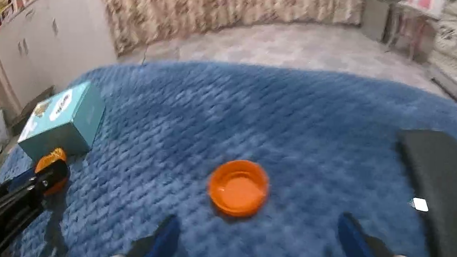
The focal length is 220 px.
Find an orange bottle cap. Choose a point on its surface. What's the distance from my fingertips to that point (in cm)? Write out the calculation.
Where the fingertips would meet: pixel (260, 214), depth ≈ 12.9 cm
Orange bottle cap: pixel (239, 193), depth ≈ 16.4 cm
Ahead = object depth - fingertip depth = 16.4 - 12.9 = 3.5 cm
Right of the fingertips ≈ -1.5 cm
Down from the fingertips ≈ -0.7 cm
Straight-line distance = √(ahead² + right² + down²) = √(3.5² + (-1.5)² + (-0.7)²) = 3.9 cm
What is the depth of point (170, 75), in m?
0.270
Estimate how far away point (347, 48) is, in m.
1.739
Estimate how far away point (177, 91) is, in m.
0.244
